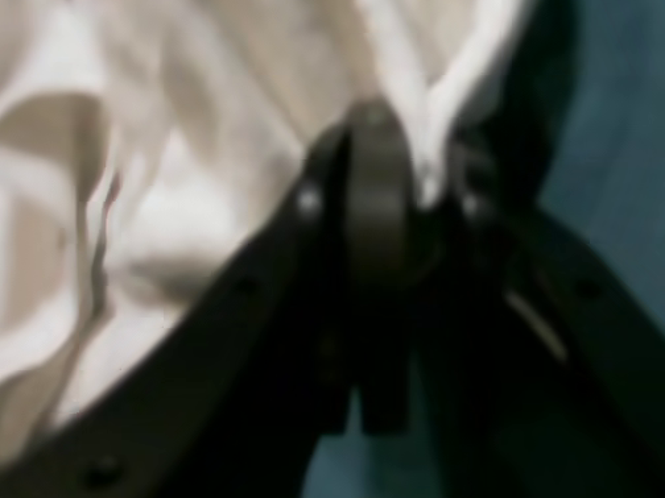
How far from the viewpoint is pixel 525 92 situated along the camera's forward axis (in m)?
0.109

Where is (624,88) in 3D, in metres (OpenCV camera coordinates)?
(0.045, -0.025, 0.106)

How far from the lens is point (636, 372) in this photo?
6.5 cm

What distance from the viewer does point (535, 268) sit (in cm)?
8.1

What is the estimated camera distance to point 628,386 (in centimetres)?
6.3

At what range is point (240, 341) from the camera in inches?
2.94

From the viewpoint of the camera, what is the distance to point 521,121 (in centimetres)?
10.9

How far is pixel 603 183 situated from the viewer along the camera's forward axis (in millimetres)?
107

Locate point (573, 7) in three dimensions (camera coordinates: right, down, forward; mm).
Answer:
(38, -38, 108)

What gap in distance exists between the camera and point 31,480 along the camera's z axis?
2.35 inches

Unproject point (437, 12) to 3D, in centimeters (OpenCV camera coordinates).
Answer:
(1.7, -3.7, 11.1)

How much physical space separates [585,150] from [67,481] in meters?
0.085

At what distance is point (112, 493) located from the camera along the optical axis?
0.189 feet
